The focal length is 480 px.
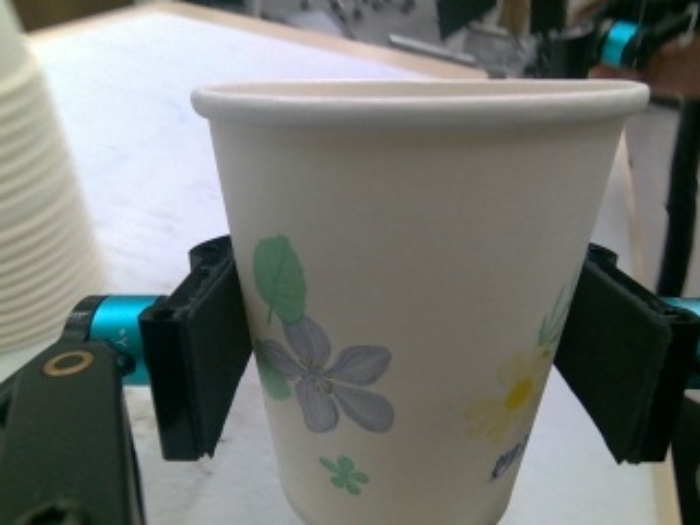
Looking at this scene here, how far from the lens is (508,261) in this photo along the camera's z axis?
0.190 ft

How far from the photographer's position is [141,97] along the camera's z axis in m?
0.359

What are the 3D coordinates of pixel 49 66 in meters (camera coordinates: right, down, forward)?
(-0.243, -0.159, 0.383)

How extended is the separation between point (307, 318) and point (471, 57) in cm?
285.8

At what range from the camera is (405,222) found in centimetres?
5.4

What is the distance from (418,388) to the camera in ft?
0.217

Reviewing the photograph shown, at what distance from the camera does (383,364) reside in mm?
65

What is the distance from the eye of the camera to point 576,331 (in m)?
0.082

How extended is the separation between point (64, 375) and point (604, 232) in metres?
0.297

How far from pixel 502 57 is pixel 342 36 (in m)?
1.253

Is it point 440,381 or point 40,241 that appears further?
point 40,241

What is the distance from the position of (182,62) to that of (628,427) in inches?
17.63

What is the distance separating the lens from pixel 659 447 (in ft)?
0.227

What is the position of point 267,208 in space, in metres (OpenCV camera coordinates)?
(-0.011, -0.007, 0.062)

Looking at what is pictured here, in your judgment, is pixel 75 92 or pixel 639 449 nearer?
pixel 639 449

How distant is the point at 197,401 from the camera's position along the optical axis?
0.072 meters

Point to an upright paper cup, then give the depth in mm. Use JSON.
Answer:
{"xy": [416, 272], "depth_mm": 57}

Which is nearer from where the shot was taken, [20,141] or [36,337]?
[20,141]
